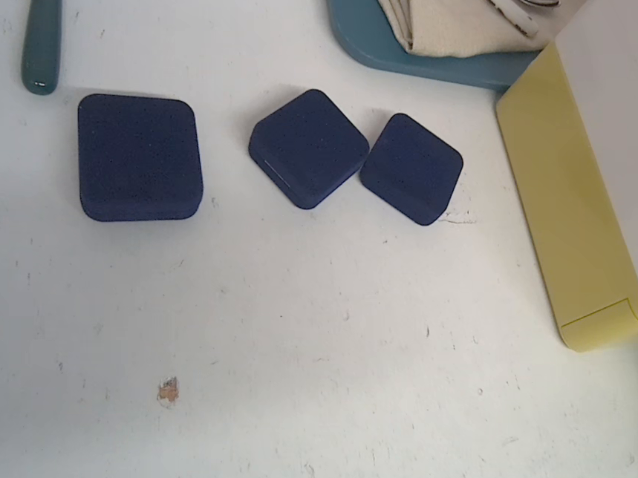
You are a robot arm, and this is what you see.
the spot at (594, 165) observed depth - 29.8cm
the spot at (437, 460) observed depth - 27.9cm
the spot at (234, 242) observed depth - 29.1cm
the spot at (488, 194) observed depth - 36.5cm
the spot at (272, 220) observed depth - 30.3cm
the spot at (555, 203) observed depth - 33.0cm
